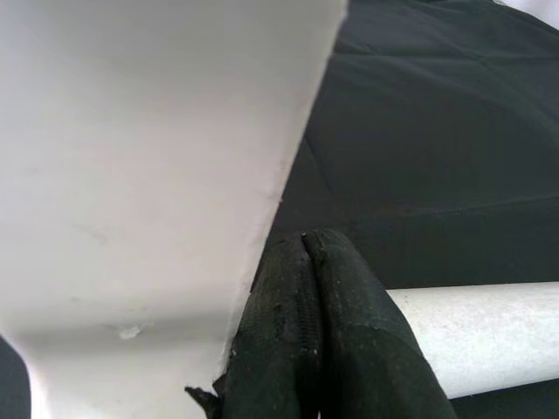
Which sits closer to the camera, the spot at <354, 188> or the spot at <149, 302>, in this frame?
Should be the spot at <149, 302>.
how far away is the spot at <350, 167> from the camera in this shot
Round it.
The camera is 12 inches from the spot at <350, 167>.
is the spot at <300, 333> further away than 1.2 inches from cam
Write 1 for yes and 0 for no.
1
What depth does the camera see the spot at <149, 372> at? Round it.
About 3 inches from the camera.
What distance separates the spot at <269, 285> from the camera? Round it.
The camera is 3 inches from the spot at <269, 285>.
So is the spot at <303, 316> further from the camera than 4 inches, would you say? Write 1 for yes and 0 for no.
0
